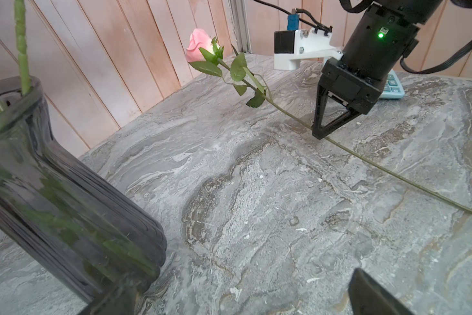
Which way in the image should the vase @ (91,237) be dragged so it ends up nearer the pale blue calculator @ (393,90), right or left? Right.
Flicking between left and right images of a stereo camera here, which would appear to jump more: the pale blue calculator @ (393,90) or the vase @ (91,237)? The vase.
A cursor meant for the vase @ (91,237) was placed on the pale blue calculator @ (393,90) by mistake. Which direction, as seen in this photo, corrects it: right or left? Left.
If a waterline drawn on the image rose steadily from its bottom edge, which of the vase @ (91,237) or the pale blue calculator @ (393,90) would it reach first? The vase.
